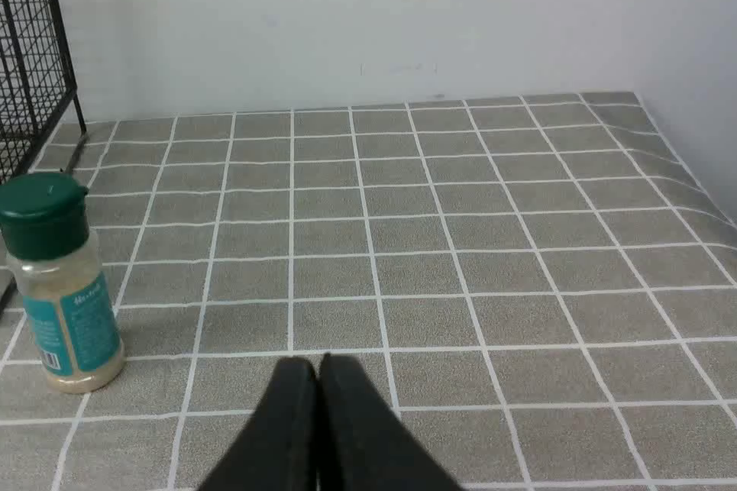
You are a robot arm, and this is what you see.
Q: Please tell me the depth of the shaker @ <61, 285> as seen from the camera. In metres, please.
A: 0.299 metres
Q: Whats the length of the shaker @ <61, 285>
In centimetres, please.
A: 10.8 centimetres
